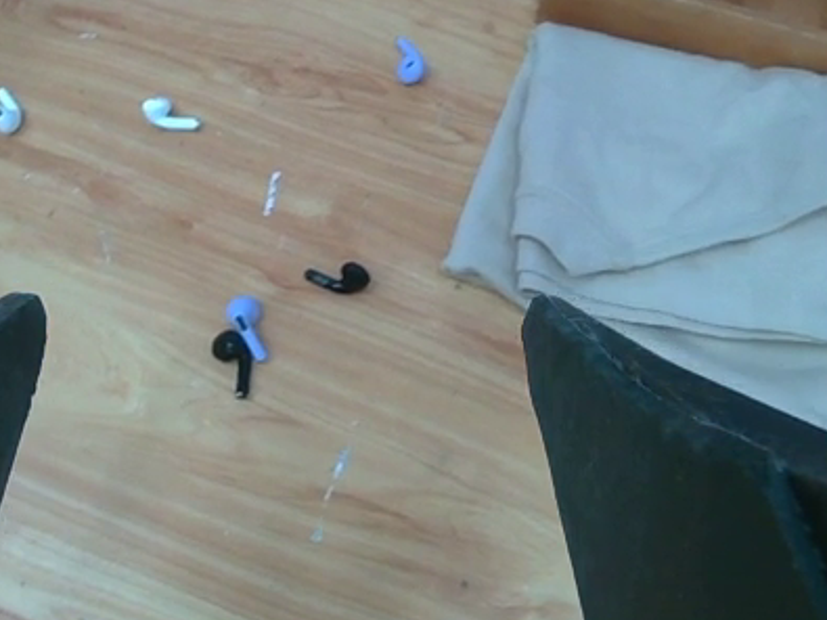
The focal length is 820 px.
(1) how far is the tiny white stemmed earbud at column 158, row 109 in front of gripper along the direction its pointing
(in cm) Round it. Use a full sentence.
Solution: For the fingertips to be even with the tiny white stemmed earbud at column 158, row 109, the arm must advance 25 cm.
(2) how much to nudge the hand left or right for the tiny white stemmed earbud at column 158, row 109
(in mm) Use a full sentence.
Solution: Measured sideways from the fingers, the position of the tiny white stemmed earbud at column 158, row 109 is 81 mm left.
